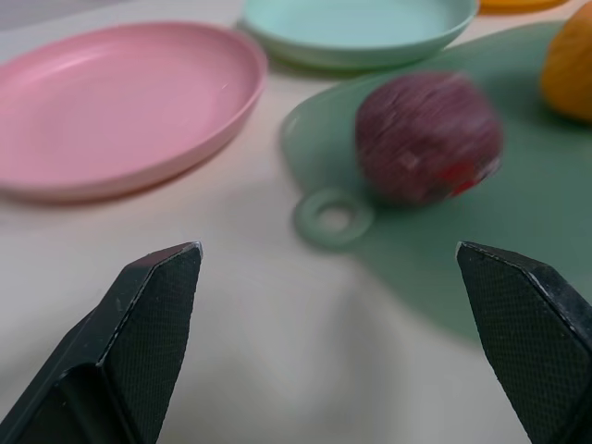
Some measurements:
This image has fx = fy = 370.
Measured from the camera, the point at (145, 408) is 2.6 in away.
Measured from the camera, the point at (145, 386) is 2.6 in away.
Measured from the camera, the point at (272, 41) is 10.7 in away.
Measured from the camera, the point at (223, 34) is 11.2 in away.
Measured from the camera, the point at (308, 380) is 5.0 in away.
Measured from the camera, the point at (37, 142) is 8.9 in away.
